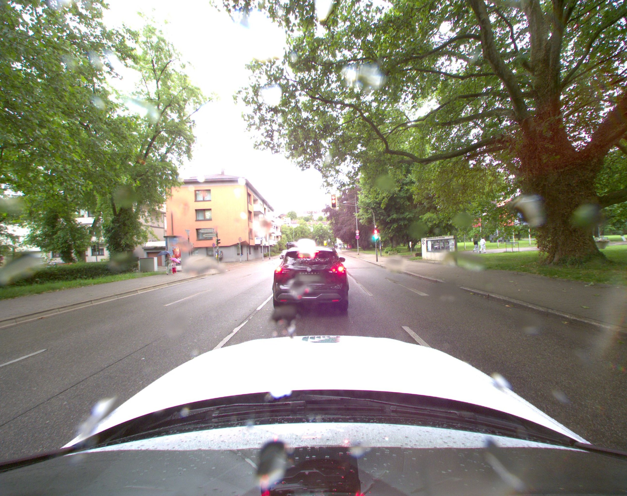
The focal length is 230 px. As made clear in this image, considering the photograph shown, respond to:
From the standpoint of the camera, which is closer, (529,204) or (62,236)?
(529,204)

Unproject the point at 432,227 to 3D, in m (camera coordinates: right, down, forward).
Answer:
(15.03, -2.45, 30.67)

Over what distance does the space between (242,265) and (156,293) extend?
678 inches

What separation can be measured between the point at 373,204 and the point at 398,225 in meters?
4.70

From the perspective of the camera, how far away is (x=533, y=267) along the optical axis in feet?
31.8

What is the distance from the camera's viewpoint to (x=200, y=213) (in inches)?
1352

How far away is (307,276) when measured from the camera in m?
5.22

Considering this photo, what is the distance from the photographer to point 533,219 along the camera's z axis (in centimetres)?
951

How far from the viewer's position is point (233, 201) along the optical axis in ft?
111

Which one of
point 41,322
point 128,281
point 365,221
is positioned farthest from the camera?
point 365,221

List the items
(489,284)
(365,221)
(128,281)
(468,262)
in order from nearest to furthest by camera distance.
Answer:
(489,284) < (128,281) < (468,262) < (365,221)

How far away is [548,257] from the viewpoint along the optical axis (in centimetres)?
991

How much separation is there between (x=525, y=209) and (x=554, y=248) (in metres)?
2.98

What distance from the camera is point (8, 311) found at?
6.78 m

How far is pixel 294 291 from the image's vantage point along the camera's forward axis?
5208 mm

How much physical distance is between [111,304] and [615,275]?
15863 millimetres

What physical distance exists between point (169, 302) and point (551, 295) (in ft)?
36.3

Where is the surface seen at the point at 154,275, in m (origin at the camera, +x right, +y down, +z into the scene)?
(-10.87, 1.92, 15.61)

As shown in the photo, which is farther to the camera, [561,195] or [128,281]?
[128,281]

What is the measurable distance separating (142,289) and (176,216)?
26917 mm

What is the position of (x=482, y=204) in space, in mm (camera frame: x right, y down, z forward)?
(12484, -3143, 17783)

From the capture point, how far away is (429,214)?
2666 cm

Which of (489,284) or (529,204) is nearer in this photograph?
(489,284)
